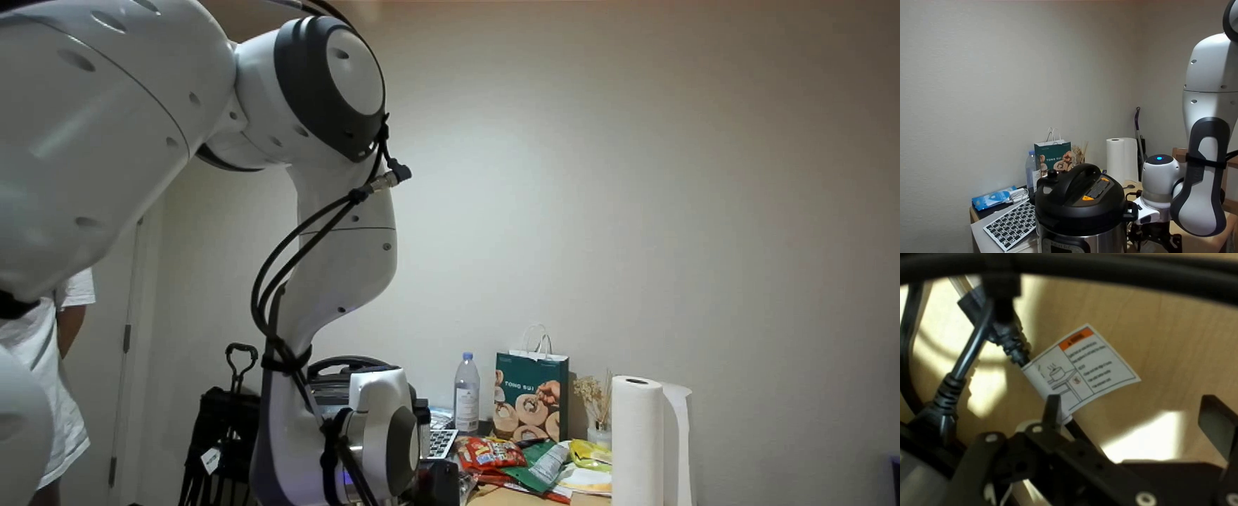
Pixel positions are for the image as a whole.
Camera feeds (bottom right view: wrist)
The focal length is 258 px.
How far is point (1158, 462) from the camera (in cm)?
9.8
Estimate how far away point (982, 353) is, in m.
0.172
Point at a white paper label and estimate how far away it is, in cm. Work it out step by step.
Pixel: (1082, 369)
Edge pixels: (1057, 341), (1097, 397)
Size in pixels = √((1097 - 1057)² + (397 - 341)²) = 69 px
Real size ≈ 4.4 cm
Depth = focal length · real size / size in pixels = 258 · 4.4 / 69 = 16.5 cm
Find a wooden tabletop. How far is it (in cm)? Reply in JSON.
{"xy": [1167, 351], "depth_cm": 16.8}
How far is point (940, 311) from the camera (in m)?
0.165
